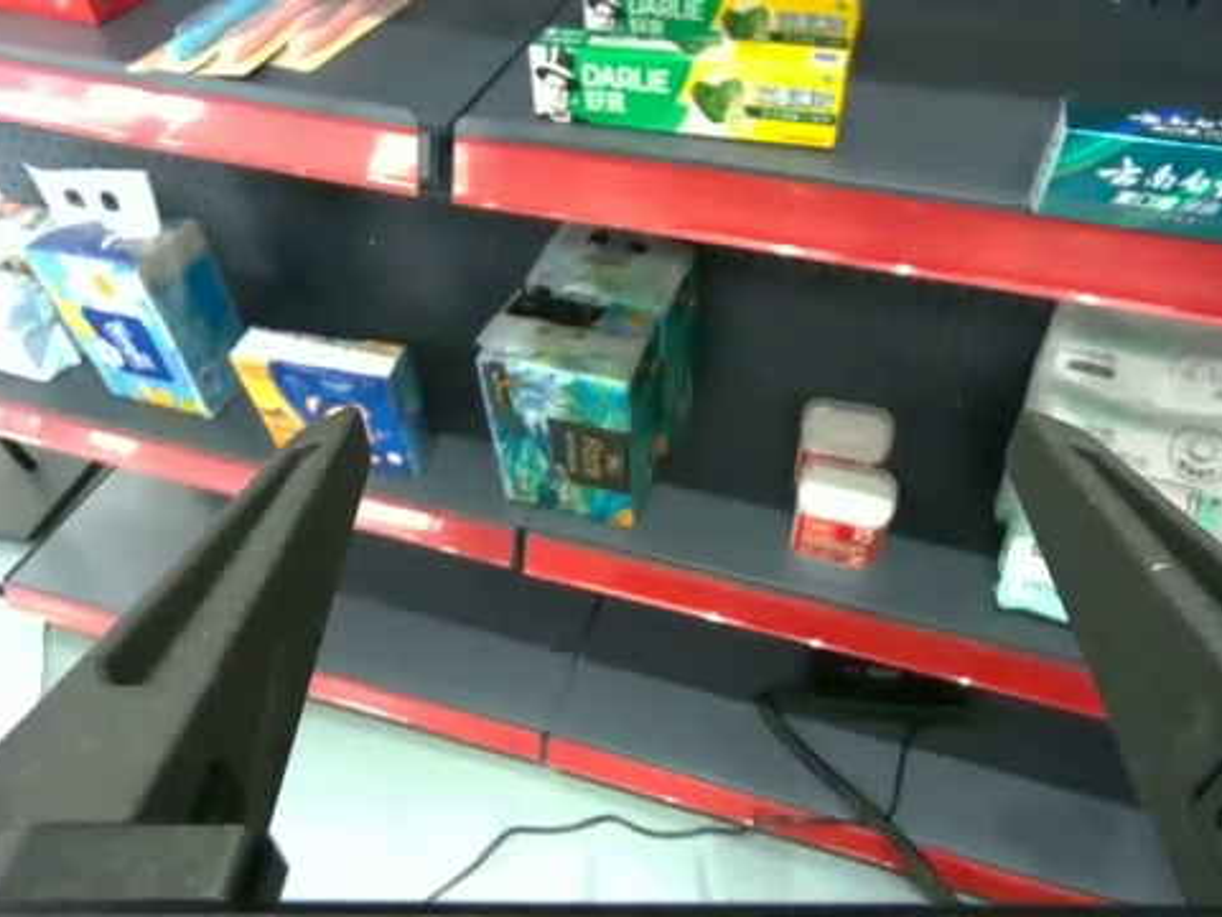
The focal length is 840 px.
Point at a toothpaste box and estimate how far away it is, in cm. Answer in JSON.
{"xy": [136, 289], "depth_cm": 80.6}
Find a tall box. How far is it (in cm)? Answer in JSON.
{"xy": [566, 352], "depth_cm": 67.9}
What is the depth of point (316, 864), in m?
1.077
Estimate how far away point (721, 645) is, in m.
1.116
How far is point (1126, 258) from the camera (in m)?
0.428
